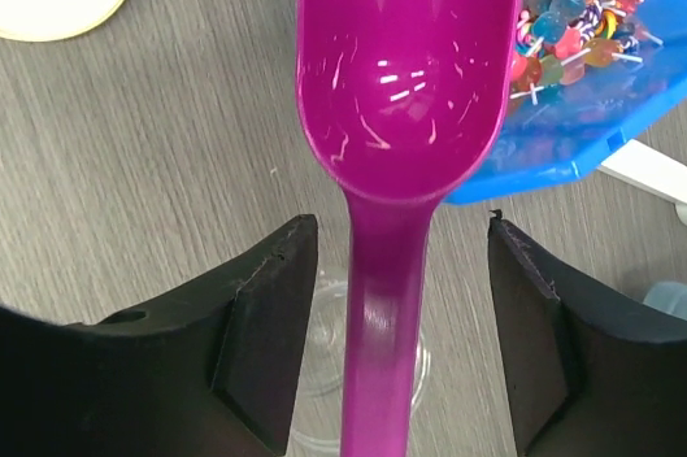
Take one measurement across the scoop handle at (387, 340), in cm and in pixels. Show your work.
Real size ≈ 2.2 cm
Opposite edges: (346, 339), (418, 341)
Size in pixels = sqrt((418 - 346)^2 + (341 - 339)^2) = 72 px
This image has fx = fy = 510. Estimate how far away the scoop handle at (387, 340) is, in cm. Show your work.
Distance = focal length * real size / size in pixels = 510 * 2.2 / 72 = 15.6 cm
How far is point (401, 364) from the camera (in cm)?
15.3
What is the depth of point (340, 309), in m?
0.304
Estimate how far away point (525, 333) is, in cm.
10.3
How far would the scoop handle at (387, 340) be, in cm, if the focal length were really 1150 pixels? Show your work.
Distance = focal length * real size / size in pixels = 1150 * 2.2 / 72 = 35.1 cm
